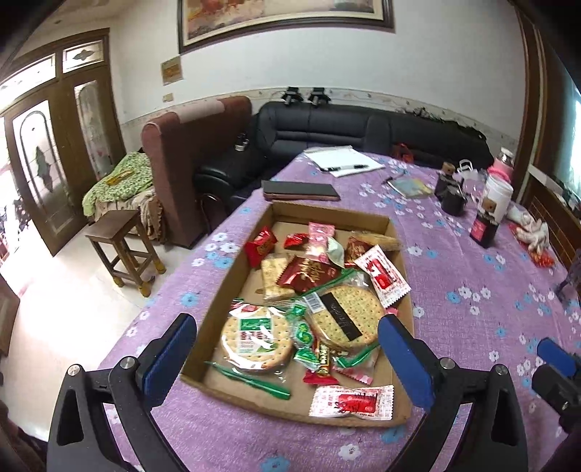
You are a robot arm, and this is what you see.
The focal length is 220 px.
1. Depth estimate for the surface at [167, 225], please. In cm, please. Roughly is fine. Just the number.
139
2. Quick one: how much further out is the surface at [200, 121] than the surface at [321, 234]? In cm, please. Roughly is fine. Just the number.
81
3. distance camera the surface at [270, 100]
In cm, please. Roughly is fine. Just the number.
156
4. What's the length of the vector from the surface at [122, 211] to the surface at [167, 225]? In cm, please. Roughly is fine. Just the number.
36
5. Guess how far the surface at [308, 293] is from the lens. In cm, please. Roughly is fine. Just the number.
24
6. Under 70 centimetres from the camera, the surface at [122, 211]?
No.
